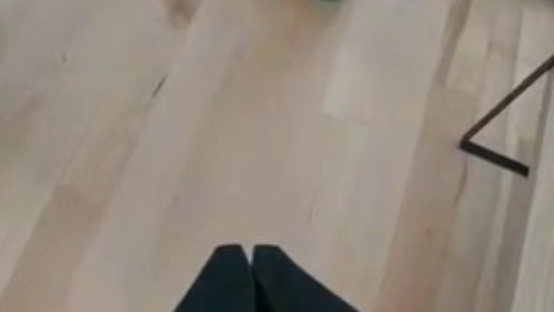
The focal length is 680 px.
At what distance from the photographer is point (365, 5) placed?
2.341ft

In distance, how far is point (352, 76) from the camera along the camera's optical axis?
2.206ft

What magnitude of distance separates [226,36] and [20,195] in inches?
9.73

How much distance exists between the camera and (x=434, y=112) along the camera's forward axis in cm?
67.9

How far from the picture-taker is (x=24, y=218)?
0.530m

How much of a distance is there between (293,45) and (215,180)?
0.546 ft

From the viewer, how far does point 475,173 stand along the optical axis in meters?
0.661

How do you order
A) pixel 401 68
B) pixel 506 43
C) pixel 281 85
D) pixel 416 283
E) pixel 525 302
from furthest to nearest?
pixel 506 43 > pixel 401 68 > pixel 281 85 > pixel 416 283 > pixel 525 302

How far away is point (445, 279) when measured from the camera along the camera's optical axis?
1.991 feet

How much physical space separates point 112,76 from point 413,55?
11.78 inches

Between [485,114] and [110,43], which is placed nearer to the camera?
[110,43]

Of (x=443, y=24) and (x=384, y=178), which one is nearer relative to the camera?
(x=384, y=178)

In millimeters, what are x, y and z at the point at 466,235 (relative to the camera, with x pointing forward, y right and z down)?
(631, 165, 70)

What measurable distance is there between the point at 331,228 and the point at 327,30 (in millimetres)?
207

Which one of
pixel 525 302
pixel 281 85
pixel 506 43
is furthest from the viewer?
pixel 506 43

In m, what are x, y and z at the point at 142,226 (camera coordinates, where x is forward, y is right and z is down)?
(0.554, -0.112, 0.058)

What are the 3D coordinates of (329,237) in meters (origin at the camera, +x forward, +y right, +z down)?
(0.595, 0.043, 0.070)

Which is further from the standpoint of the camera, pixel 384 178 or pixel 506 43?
pixel 506 43

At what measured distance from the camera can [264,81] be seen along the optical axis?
645mm

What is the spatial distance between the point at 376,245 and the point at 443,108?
0.539ft

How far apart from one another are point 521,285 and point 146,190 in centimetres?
29.2

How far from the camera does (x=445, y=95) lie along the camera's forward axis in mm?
691

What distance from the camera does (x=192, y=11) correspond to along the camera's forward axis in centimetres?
65.8
